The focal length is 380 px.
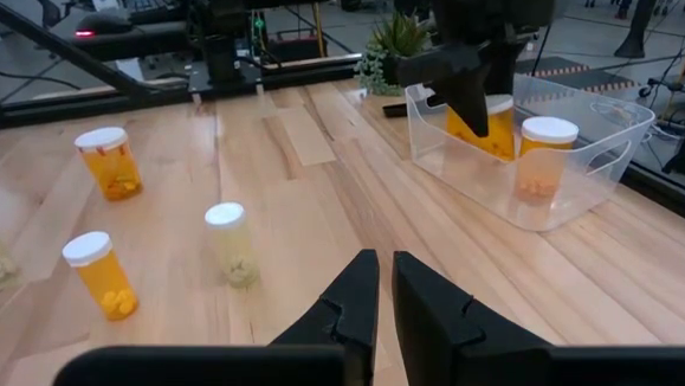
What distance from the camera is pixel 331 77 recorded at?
75.0cm

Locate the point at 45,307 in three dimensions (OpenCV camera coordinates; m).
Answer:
(-0.225, 0.087, 0.292)

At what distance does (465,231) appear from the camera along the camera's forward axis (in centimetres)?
33.7

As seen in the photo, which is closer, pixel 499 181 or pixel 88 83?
pixel 499 181

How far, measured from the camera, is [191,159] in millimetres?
491

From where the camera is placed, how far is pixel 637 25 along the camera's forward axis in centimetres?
367.3

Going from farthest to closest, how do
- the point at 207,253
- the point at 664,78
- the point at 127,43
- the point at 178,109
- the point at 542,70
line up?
the point at 542,70 > the point at 664,78 > the point at 127,43 > the point at 178,109 > the point at 207,253

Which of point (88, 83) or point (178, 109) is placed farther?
point (88, 83)

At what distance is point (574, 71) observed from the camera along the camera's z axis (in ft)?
11.232

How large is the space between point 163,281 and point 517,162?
1.000ft

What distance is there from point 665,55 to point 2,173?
4896 mm

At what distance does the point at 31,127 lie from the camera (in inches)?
24.59

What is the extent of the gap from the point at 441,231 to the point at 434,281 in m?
0.266

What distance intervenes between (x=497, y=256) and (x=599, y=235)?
9.6 cm

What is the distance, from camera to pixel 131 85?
0.668 m

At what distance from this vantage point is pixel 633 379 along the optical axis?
34 mm

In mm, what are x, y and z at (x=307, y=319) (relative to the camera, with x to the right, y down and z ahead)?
(-6, 22, 66)
